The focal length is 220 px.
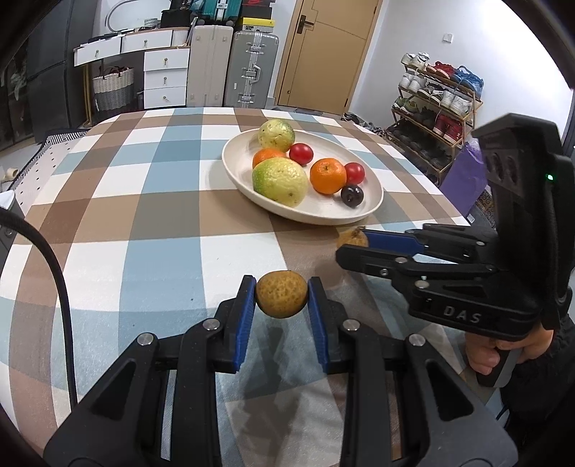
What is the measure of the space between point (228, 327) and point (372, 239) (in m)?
0.135

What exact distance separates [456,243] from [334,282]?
10.7 cm

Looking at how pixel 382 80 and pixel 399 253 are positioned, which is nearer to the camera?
pixel 399 253

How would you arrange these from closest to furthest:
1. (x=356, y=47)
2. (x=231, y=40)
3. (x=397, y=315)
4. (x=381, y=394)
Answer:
(x=381, y=394), (x=397, y=315), (x=231, y=40), (x=356, y=47)

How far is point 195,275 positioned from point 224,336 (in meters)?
0.087

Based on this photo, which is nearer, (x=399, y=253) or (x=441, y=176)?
(x=399, y=253)

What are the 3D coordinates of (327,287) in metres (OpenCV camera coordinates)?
(0.037, 0.050, 0.168)

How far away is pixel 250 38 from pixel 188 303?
5.656 feet

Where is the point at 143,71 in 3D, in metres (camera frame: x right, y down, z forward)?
(-0.993, -1.107, 1.072)

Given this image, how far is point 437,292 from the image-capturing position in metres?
0.084

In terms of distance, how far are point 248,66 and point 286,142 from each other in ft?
4.942

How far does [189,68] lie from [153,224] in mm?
1625

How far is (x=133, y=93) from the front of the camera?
1.224 metres

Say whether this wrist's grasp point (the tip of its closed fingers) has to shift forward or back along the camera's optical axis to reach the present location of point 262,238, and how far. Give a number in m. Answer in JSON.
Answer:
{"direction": "forward", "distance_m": 0.061}

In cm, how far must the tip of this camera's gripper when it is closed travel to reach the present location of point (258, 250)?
5.6

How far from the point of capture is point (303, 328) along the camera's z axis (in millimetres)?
140

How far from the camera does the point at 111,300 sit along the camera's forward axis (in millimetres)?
117

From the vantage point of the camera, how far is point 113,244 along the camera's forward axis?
148 mm

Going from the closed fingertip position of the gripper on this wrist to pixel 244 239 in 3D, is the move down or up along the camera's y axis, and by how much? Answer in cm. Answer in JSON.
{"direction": "up", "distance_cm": 2.3}

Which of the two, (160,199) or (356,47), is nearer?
(160,199)

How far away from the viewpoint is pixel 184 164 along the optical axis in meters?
0.247

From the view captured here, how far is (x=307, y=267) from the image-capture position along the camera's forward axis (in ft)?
0.587

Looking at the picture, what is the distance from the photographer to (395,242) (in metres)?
0.160

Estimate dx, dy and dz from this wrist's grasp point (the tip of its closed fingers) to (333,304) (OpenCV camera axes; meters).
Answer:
(0.025, 0.003, -0.032)

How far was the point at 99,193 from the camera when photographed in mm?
182

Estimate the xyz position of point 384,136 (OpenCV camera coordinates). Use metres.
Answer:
(0.873, -0.746, 1.620)

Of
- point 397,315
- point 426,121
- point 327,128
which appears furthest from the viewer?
point 426,121
